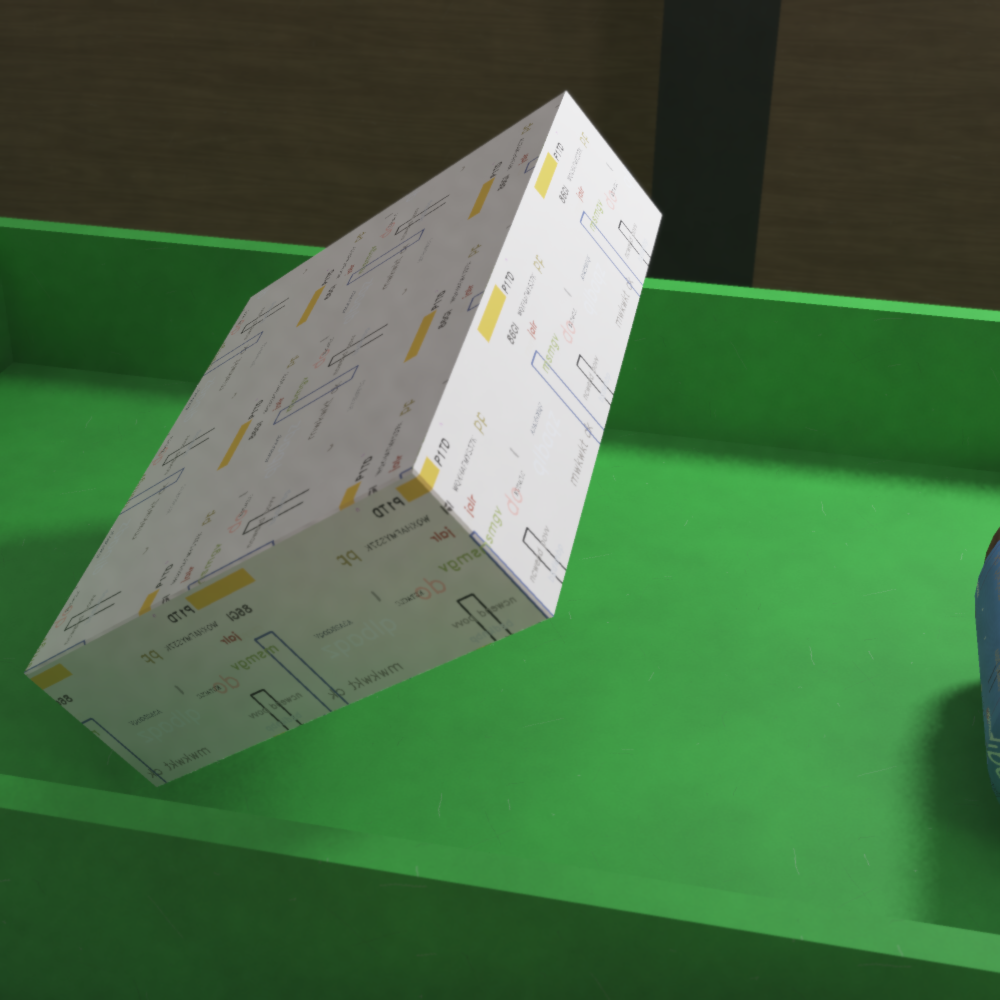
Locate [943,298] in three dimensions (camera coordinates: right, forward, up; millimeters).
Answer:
(793, 2837, 360)

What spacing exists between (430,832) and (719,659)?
14.1cm

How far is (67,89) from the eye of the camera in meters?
2.895

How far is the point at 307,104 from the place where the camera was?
2.841 metres

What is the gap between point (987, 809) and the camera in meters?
0.513

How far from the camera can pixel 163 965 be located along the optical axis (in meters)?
0.413

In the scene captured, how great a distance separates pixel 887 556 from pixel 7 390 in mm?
423

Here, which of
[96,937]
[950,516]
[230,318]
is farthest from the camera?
[230,318]

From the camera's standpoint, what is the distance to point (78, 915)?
411 millimetres

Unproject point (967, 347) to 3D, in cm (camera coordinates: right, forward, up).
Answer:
(20.4, 69.1, 6.6)

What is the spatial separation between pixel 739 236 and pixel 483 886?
1.968 meters

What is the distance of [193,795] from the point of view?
512mm

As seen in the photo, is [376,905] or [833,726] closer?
[376,905]

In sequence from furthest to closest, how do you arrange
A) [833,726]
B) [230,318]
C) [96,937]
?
[230,318] > [833,726] > [96,937]

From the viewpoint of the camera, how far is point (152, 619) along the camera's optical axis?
45.0 cm

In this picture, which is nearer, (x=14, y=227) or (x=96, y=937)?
(x=96, y=937)

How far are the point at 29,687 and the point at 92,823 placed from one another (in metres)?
0.181

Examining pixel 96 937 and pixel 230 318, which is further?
pixel 230 318

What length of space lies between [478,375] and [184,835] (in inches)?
5.65

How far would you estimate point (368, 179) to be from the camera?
289.2 cm

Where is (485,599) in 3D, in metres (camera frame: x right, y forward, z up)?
(-0.004, 0.417, -0.026)

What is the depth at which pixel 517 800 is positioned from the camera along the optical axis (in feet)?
1.683

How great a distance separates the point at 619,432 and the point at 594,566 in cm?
12.1
